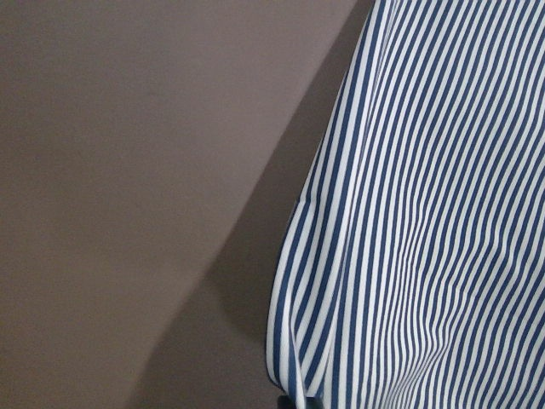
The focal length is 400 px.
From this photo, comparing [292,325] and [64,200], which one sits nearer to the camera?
[292,325]

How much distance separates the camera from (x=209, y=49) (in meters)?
0.24

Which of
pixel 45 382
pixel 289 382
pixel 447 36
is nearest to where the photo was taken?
pixel 289 382

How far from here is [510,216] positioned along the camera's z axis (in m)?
0.25

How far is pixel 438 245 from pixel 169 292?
0.540ft

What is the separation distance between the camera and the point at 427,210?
24.1 centimetres

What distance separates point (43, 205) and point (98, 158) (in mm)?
41

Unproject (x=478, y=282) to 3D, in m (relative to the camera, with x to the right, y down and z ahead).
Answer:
(0.130, 0.048, 0.251)

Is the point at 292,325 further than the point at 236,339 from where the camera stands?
No

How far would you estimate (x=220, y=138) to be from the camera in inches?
9.37

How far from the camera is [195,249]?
233 millimetres

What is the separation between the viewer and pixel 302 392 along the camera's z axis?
0.16 meters

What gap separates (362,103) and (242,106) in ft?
0.25

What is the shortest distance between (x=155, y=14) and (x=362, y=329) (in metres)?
0.22

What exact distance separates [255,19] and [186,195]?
0.383 feet

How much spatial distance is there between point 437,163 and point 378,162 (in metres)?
0.04

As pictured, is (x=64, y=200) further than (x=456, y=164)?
No

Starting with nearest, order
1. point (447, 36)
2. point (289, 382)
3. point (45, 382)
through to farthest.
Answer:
point (289, 382)
point (45, 382)
point (447, 36)

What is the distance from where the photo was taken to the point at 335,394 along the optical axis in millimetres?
192

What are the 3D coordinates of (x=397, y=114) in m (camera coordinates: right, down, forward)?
(0.073, -0.054, 0.232)

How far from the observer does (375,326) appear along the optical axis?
0.691ft

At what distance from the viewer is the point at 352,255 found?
0.21 metres

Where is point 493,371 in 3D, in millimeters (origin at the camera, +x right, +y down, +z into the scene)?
(139, 104, 249)
